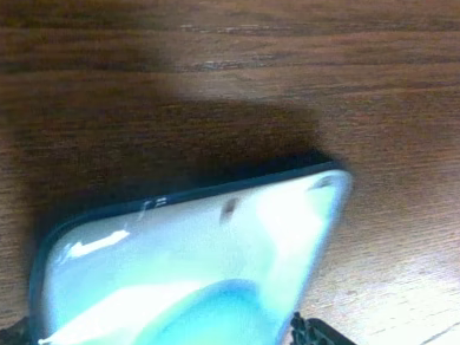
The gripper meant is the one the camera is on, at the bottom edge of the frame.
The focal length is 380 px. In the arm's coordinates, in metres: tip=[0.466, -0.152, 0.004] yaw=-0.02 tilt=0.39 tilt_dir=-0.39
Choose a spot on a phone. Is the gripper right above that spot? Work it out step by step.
Phone: pixel (171, 274)
Going straight down, the gripper lands at: (173, 326)
Error right in the picture ≈ 0.000 m
Error up in the picture ≈ 0.017 m
Picture right, in the arm's axes = (cos(yaw), sin(yaw)) = (cos(-0.02), sin(-0.02)) = (1.000, -0.020)
Picture up, in the arm's axes = (-sin(yaw), cos(yaw)) = (0.020, 1.000)
Move = error right · picture right + error up · picture up = 0.000 · (1.000, -0.020) + 0.017 · (0.020, 1.000) = (0.000, 0.017) m
Target = tip + move = (0.466, -0.152) + (0.000, 0.017) = (0.466, -0.135) m
Distance to move = √(0.000² + 0.017²) = 0.017 m
Lined up (within 0.02 m)? 0.017 < 0.02, so yes
